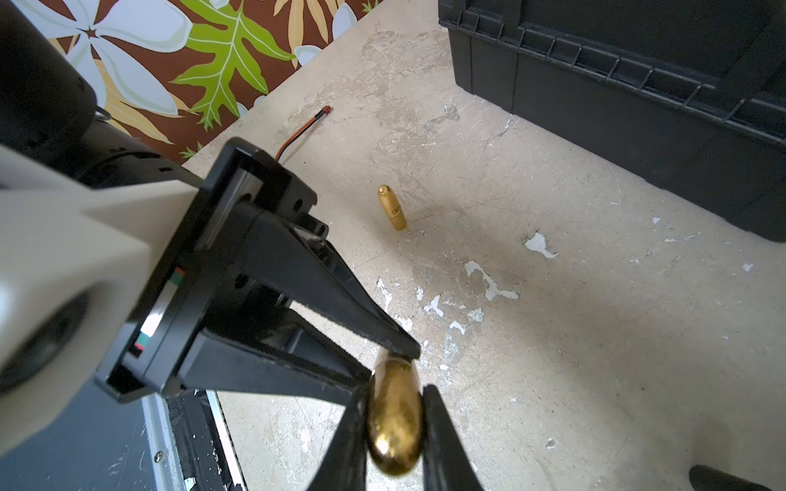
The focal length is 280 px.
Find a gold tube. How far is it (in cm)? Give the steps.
Pixel: (394, 422)
Edge pixels: (367, 411), (422, 411)
Size in the image = 422 − 367 = 55 px
True size ≈ 1.5 cm
Depth = focal length × true size / size in the image = 280 × 1.5 / 55 = 7.6 cm
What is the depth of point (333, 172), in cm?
42.5
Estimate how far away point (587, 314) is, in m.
0.259
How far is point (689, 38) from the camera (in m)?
0.194
